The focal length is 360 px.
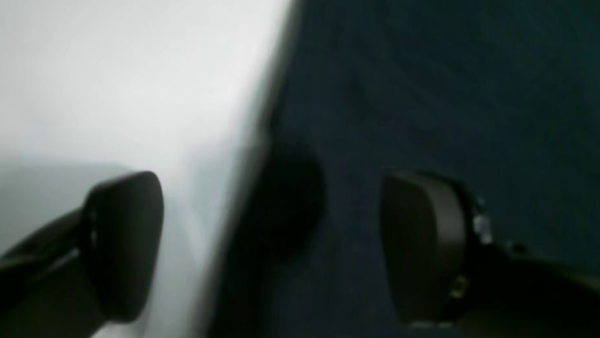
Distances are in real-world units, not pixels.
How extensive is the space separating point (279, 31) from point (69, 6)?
2.82 inches

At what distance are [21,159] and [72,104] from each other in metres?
0.021

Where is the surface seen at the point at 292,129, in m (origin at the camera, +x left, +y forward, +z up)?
(0.003, 0.138, 0.015)

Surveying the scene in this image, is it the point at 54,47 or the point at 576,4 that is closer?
the point at 54,47

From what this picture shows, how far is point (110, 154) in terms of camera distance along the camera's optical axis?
0.105 m

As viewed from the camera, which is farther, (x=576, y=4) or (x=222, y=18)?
(x=576, y=4)

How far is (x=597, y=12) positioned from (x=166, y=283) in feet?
0.993

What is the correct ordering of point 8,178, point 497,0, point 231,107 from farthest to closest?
point 497,0
point 231,107
point 8,178

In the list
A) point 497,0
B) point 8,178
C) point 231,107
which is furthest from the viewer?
point 497,0

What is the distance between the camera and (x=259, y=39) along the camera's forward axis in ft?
0.452

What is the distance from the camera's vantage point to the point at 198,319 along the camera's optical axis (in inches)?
4.18

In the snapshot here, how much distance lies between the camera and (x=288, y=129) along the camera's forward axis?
0.137m

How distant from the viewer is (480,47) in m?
0.195

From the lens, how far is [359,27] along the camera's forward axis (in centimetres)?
16.2

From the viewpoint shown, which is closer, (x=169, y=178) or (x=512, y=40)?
(x=169, y=178)

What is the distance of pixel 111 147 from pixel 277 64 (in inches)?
2.69

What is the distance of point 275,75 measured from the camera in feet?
0.454

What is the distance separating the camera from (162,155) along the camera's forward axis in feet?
0.369

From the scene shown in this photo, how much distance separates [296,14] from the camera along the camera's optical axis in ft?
0.485

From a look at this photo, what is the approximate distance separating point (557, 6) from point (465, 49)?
8.7 centimetres

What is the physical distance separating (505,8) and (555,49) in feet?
0.142

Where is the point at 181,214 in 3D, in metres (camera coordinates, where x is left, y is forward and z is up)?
(0.039, 0.112, -0.015)

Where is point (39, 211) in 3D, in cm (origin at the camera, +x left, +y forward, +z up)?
(7.3, 9.4, -1.2)
